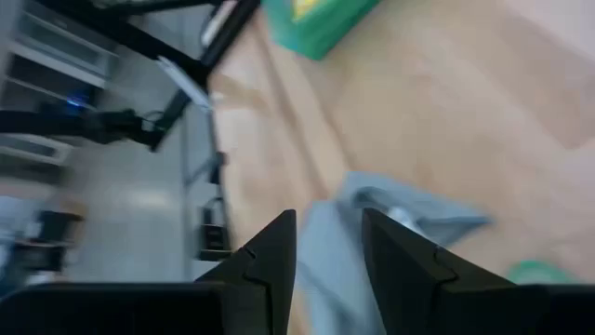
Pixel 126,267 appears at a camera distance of 313.1 centimeters.
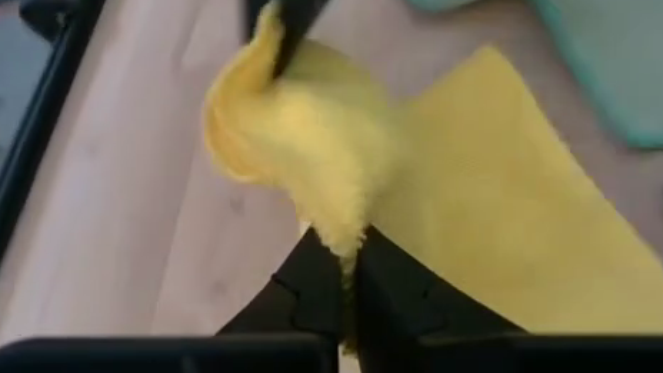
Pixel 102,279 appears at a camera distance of 29.3 centimeters.
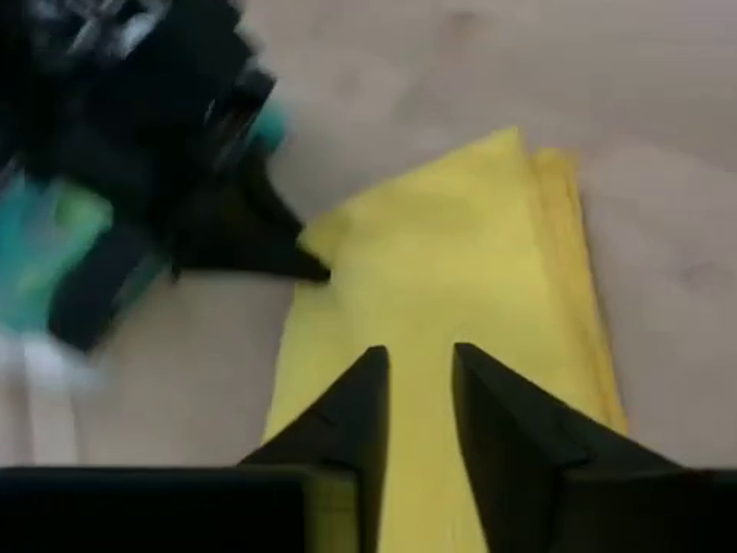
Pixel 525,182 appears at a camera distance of 22.6 centimeters.
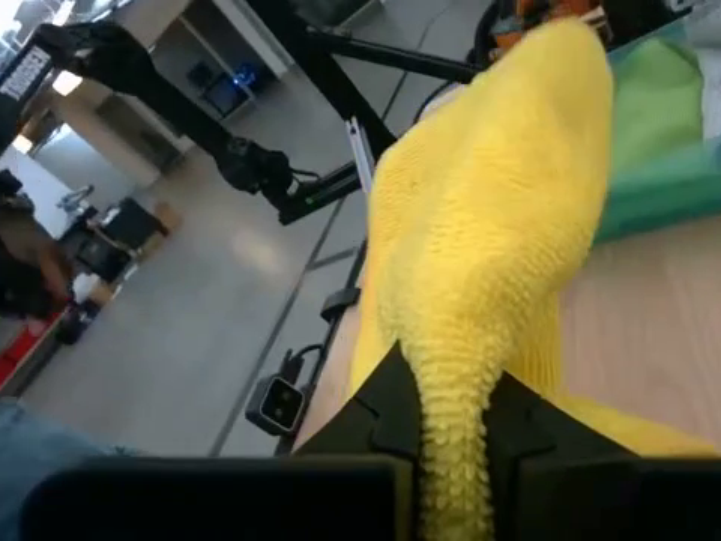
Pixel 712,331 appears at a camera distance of 28.5 centimeters.
